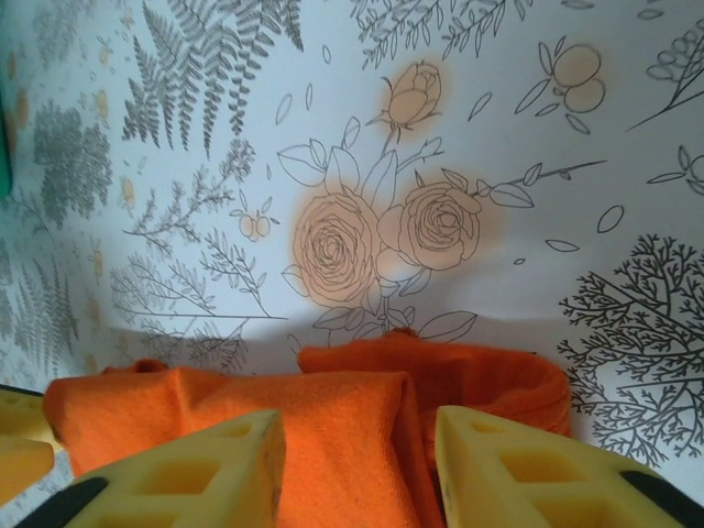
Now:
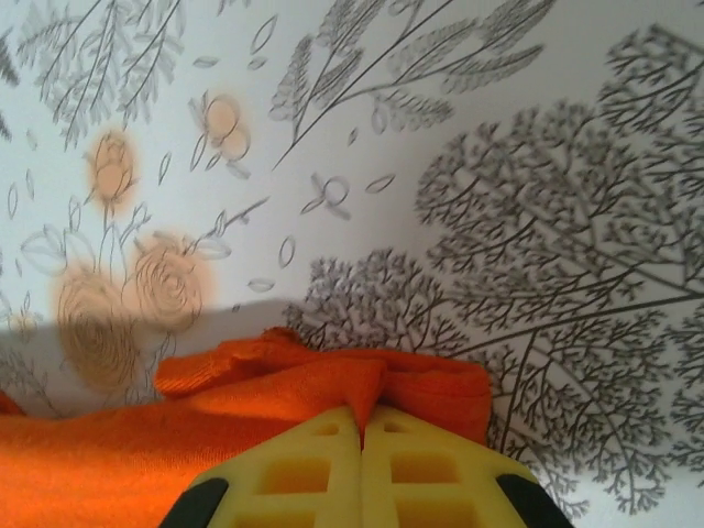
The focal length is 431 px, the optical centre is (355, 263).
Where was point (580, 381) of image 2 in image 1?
out of view
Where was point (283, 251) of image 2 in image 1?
[605, 217]
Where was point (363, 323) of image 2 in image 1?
[686, 312]
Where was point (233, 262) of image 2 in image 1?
[535, 215]
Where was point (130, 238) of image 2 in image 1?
[410, 167]
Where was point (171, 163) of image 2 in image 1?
[490, 102]
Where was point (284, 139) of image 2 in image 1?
[656, 100]
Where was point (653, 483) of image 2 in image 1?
out of view
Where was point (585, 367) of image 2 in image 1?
out of view
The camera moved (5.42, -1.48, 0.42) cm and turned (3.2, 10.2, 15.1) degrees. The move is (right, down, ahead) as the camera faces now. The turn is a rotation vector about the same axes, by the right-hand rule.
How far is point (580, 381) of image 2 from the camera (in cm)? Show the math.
Match in image 1: out of view, so can't triangulate
Estimated depth ≈ 8.2 cm
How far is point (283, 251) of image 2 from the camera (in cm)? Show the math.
Match in image 1: (605, 217)
Lens distortion: small
Without the rotation = (605, 217) rotated by (-3.2, -10.2, -15.1) degrees = (495, 195)
Parallax in x = 495 - 283 = 212 px
Pixels from centre = 495 - 355 = 140 px
Depth = (focal length * move right - pixels from centre * move ahead) / parallax = (431 * 5.42 - 140 * 0.42) / 212 = (2336.02 - 58.8) / 212 = 2277.22 / 212 = 10.7 cm
